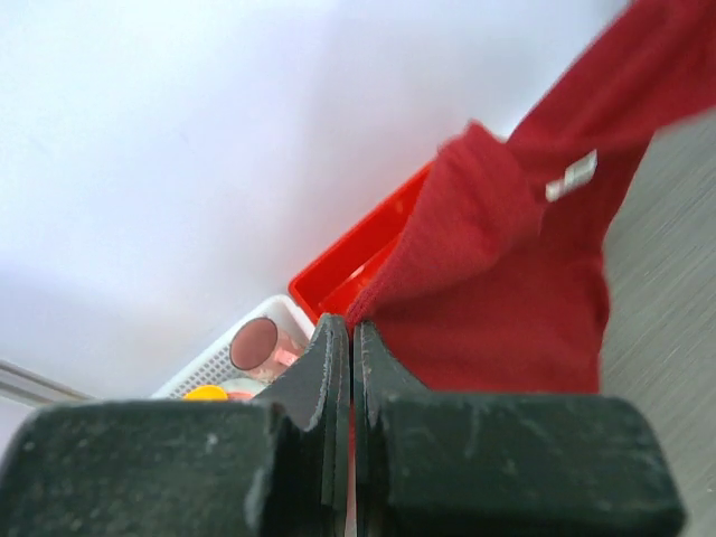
The distance from the camera to the spot at pixel (x=665, y=411) is 49.6 centimeters.
Of the spot at pixel (x=274, y=233) and the spot at pixel (x=619, y=294), the more remote from the camera is the spot at pixel (x=274, y=233).
The spot at pixel (x=282, y=85) appears at a camera distance of 58.5 centimeters.
The estimated depth of the spot at pixel (x=9, y=345) from the camera is 57.7 centimeters.
The distance between the camera and the spot at pixel (x=36, y=401) comes out to 59.8 centimeters.
